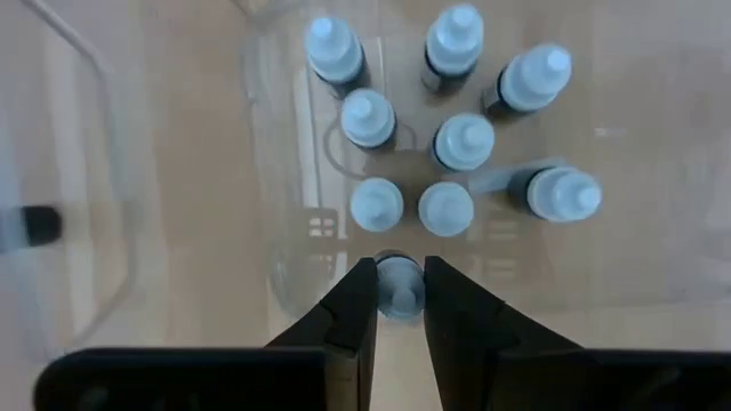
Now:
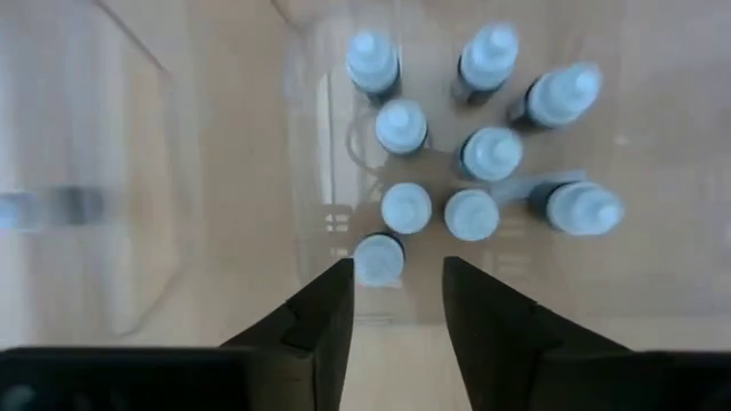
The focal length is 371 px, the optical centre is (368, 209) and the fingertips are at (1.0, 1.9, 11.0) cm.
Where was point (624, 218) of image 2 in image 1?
[604, 200]
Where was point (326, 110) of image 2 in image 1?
[305, 112]
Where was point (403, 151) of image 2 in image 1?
[371, 144]
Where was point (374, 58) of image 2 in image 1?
[333, 45]
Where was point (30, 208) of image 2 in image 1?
out of view
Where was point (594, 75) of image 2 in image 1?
[565, 56]
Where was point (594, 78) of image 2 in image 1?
[565, 58]
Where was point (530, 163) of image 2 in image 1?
[508, 153]
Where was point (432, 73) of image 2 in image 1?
[404, 64]
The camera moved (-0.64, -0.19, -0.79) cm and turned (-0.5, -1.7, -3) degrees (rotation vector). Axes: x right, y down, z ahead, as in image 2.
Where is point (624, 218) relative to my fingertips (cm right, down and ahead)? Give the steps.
In image 1: (604, 200)
Lens distortion: small
Corrected for the turn = (604, 200) rotated by (0.5, 1.7, 3) degrees = (620, 209)
Shift in y = 209 − 218 = -9 px, too small to triangulate
Depth ≈ 14.9 cm
Right of the camera = (x − centre x) × depth / focal length = (624 − 368) × 14.9 / 371 = 10.3 cm
Down from the camera = (y − centre y) × depth / focal length = (218 − 209) × 14.9 / 371 = 0.4 cm
From the fingertips = (right, down, depth) − fingertips = (10.3, 0.4, 14.9) − (1.0, 1.9, 11.0) = (9.3, -1.5, 3.9) cm
Between the fingers? no
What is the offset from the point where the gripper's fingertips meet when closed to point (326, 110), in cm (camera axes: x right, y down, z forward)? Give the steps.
In image 1: (305, 112)
Lens distortion: small
Corrected for the turn = (305, 112) rotated by (0.5, 1.7, 3) degrees = (321, 106)
Shift in x = 321 − 326 = -5 px, too small to triangulate
Depth ≈ 16.1 cm
Right of the camera = (x − centre x) × depth / focal length = (326 − 368) × 16.1 / 371 = -1.8 cm
Down from the camera = (y − centre y) × depth / focal length = (110 − 209) × 16.1 / 371 = -4.3 cm
From the fingertips = (right, down, depth) − fingertips = (-1.8, -4.3, 16.1) − (1.0, 1.9, 11.0) = (-2.8, -6.2, 5.1) cm
Between the fingers? no
